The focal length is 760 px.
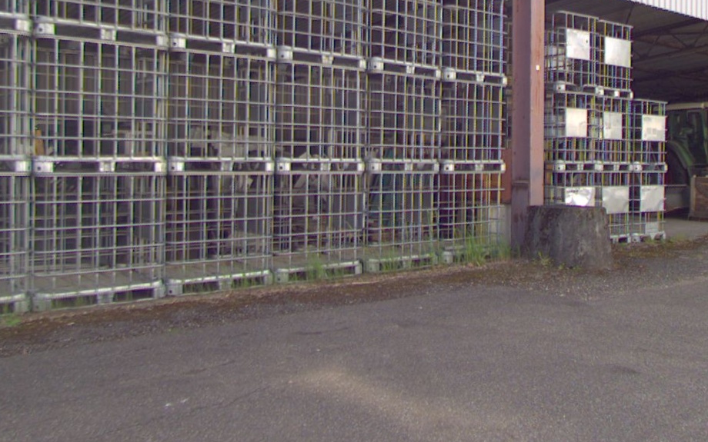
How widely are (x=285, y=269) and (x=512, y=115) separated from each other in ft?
15.3

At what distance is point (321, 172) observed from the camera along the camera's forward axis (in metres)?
10.1

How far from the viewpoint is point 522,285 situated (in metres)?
8.42

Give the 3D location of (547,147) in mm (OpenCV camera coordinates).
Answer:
(3224, -1190, 12573)

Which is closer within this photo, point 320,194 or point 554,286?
point 554,286

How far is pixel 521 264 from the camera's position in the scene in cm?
976

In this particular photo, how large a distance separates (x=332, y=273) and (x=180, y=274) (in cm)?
175

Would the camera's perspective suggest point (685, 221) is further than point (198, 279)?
Yes

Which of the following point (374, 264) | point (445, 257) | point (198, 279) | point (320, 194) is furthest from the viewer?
point (320, 194)

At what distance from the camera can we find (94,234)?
7808 millimetres

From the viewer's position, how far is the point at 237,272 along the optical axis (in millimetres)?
7792

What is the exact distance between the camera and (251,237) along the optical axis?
948 cm

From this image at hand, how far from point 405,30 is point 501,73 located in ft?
12.7

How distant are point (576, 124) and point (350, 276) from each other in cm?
469

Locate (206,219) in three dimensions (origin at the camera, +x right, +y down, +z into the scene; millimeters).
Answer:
(-1440, -22, 7528)

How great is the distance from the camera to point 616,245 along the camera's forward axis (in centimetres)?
1175

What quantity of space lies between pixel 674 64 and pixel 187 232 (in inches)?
975

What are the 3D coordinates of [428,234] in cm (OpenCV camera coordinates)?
(93, 15, 952)

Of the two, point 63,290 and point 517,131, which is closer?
point 63,290

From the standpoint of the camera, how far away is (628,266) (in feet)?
32.7

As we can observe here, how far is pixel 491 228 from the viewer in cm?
1043

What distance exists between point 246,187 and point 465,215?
3.44 meters

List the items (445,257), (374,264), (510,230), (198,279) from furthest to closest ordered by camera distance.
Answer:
(510,230) → (445,257) → (374,264) → (198,279)
